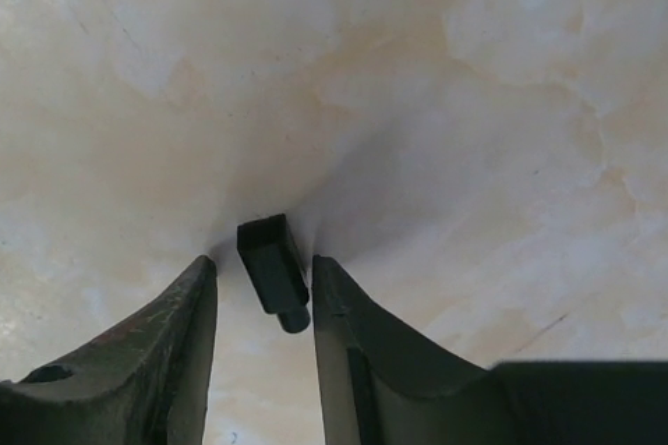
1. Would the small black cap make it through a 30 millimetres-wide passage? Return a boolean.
True
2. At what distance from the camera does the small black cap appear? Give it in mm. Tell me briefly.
The small black cap sits about 140 millimetres away.
